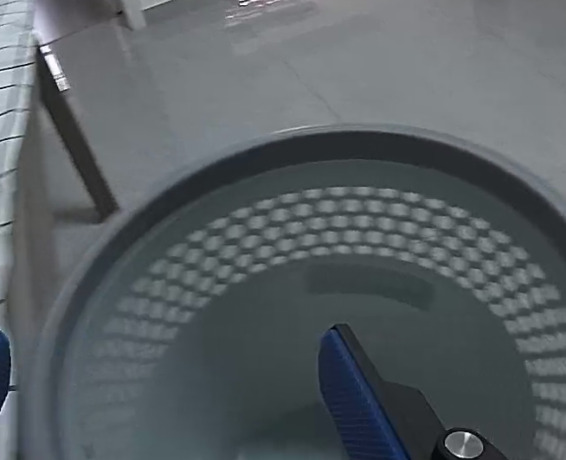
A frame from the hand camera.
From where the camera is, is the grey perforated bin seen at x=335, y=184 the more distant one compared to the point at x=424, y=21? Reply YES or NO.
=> NO
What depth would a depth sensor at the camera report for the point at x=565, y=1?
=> about 189.9 cm
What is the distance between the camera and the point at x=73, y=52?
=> about 222.7 cm
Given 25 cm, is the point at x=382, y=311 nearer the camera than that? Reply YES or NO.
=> NO
